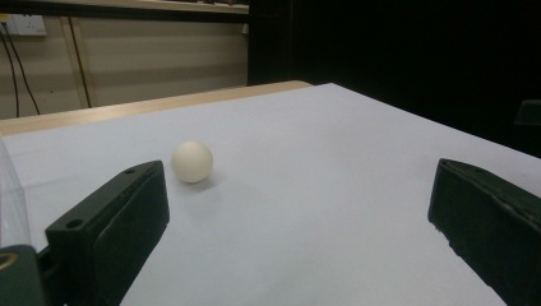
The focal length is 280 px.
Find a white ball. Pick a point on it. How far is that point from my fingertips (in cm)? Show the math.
Where the fingertips would meet: pixel (294, 171), depth ≈ 11.4 cm
White ball: pixel (192, 161), depth ≈ 25.4 cm
Ahead = object depth - fingertip depth = 25.4 - 11.4 = 14.0 cm
Right of the fingertips ≈ -8.2 cm
Down from the fingertips ≈ 0.0 cm
Total distance = √(ahead² + right² + down²) = √(14.0² + (-8.2)² + 0.0²) = 16.2 cm
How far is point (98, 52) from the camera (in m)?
1.281
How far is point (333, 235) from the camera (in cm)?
23.5
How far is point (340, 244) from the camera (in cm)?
22.7
